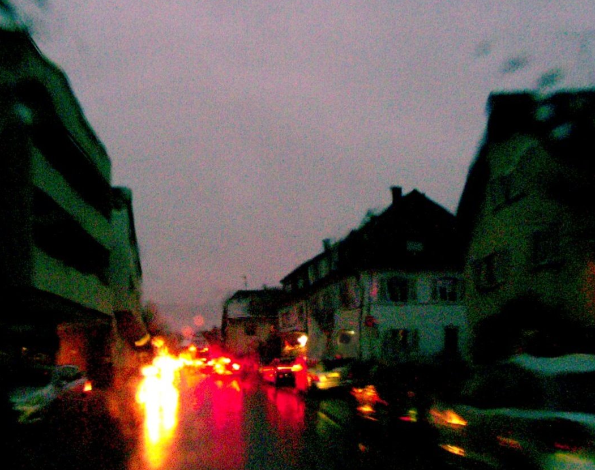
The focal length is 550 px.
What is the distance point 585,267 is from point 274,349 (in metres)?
55.7

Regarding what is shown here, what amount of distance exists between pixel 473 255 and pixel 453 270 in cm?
1652

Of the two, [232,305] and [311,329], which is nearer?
[311,329]

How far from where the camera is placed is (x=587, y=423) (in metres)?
4.12

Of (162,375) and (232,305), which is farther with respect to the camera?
(232,305)

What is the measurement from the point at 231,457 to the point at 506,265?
15.6 m

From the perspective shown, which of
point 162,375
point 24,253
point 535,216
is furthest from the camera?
point 162,375

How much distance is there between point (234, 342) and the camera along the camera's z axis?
68155 millimetres

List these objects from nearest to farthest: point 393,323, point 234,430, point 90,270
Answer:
1. point 234,430
2. point 90,270
3. point 393,323

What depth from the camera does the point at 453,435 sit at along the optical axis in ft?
19.6

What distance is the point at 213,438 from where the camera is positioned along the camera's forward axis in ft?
31.5

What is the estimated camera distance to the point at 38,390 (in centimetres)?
1152

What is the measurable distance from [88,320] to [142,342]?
4196 centimetres

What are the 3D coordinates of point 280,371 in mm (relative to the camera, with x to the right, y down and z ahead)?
(-950, 7002, 28044)

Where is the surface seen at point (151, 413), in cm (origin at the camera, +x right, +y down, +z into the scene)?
(-1712, 2021, 5997)

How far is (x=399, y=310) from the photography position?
38272 millimetres

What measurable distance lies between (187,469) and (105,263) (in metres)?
19.6

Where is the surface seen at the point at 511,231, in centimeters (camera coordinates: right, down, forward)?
(729, 4, 2050)

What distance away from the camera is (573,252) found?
660 inches

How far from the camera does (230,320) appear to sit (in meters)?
68.6

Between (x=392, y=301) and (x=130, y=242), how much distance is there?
58.8 ft

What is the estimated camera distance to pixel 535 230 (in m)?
19.0

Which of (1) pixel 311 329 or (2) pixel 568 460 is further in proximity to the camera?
(1) pixel 311 329
